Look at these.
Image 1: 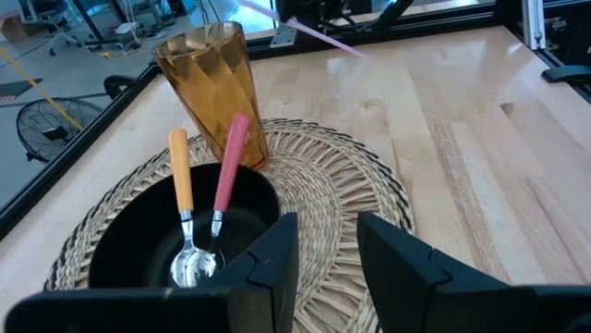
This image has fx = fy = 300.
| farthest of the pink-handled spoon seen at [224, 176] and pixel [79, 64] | pixel [79, 64] |
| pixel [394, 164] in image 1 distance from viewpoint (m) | 0.344 |
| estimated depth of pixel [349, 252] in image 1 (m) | 0.269 |
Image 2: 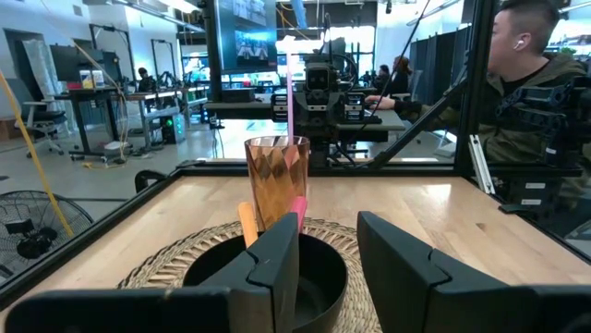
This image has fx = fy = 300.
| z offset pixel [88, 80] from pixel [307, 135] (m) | 3.077 |
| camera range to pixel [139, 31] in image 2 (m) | 5.081 |
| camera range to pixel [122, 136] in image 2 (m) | 4.514 |
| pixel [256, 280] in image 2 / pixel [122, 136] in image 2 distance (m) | 5.213 |
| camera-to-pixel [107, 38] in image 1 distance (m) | 3.900 |
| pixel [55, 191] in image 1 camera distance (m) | 0.432 |
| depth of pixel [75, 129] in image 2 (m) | 4.830 |
